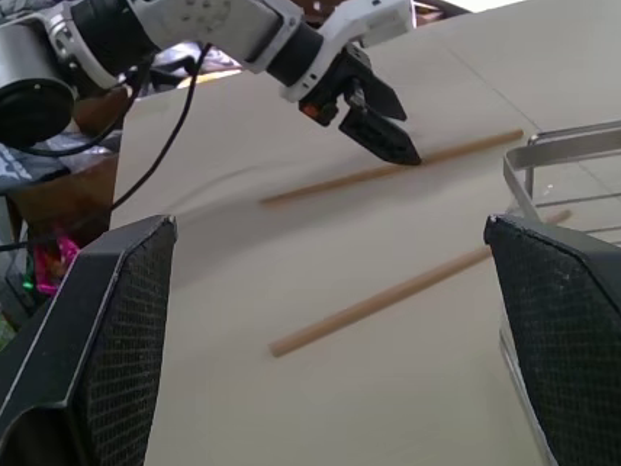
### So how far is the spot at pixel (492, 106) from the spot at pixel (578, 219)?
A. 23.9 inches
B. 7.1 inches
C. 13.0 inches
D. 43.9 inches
B. 7.1 inches

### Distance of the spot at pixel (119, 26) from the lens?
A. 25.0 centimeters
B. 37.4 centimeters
B. 37.4 centimeters

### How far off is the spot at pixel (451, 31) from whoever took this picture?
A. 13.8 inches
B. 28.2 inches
B. 28.2 inches

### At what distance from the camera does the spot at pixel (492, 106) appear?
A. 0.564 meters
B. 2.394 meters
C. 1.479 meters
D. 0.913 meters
A. 0.564 meters

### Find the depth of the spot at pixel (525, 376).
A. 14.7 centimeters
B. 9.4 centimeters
B. 9.4 centimeters

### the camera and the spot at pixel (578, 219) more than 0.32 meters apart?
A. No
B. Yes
B. Yes

